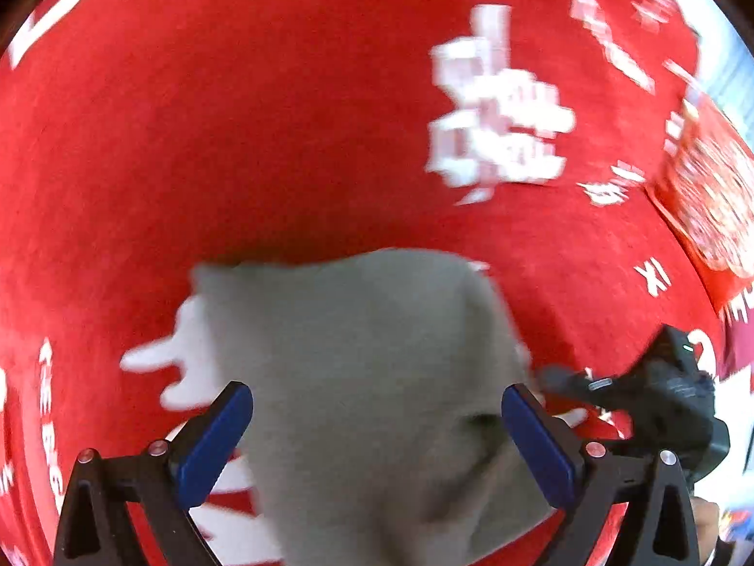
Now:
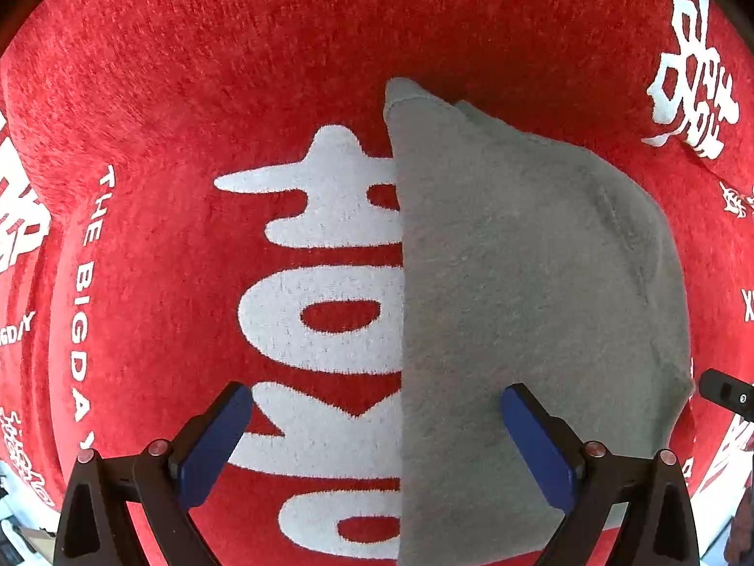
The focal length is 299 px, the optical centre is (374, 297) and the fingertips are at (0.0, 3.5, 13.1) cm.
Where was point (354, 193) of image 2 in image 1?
[214, 355]
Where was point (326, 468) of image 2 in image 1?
[246, 557]
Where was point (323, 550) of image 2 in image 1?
out of view
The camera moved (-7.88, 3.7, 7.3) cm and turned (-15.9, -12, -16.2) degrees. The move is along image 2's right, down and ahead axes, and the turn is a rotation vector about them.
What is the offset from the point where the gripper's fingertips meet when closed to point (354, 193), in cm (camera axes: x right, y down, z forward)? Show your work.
Same point in image 1: (214, 355)
Lens distortion: too large to triangulate
Estimated depth ≈ 19.0 cm
Right of the camera ≈ -1.3 cm
Down from the camera ≈ -6.9 cm
From the fingertips = (right, down, depth) − fingertips = (-1.3, -6.9, 19.0) − (0.0, 3.5, 13.1) = (-1.3, -10.4, 5.9) cm
Would the fingertips close on that exact spot? no
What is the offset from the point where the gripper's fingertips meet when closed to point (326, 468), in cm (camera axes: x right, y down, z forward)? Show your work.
Same point in image 1: (246, 557)
Lens distortion: too large to triangulate
Estimated depth ≈ 15.2 cm
Right of the camera ≈ -2.8 cm
Down from the camera ≈ 9.9 cm
From the fingertips = (right, down, depth) − fingertips = (-2.8, 9.9, 15.2) − (0.0, 3.5, 13.1) = (-2.8, 6.4, 2.1) cm
Would the fingertips close on that exact spot? no
